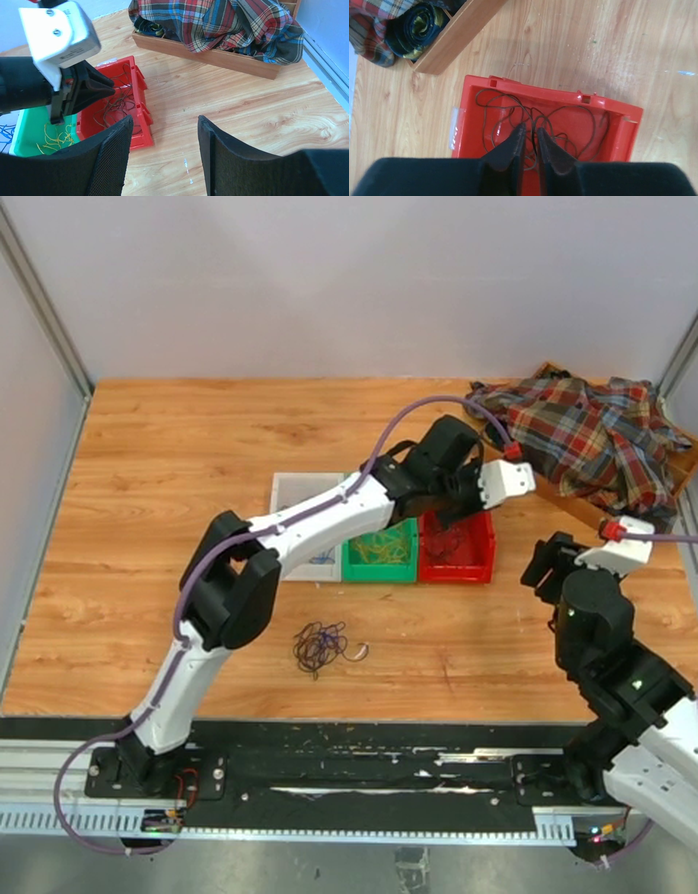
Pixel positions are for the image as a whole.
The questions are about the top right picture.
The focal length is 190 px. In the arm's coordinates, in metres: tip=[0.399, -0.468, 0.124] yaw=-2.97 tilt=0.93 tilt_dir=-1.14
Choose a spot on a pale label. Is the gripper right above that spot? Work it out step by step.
Pale label: pixel (455, 129)
Spot straight below the gripper: (556, 121)
Offset right in the image ≈ -0.092 m
Offset up in the image ≈ -0.007 m
Image right, in the arm's axes = (cos(yaw), sin(yaw)) = (cos(-2.97), sin(-2.97)) = (-0.985, -0.171)
Image up, in the arm's axes = (-sin(yaw), cos(yaw)) = (0.171, -0.985)
Move = offset right × image right + offset up × image up = -0.092 × (-0.985, -0.171) + (-0.007) × (0.171, -0.985) = (0.089, 0.023) m
Target = tip + move = (0.399, -0.468) + (0.089, 0.023) = (0.488, -0.445) m
Distance to move = √(0.089² + 0.023²) = 0.092 m
Lined up (within 0.02 m)? 0.092 ≥ 0.02, so no
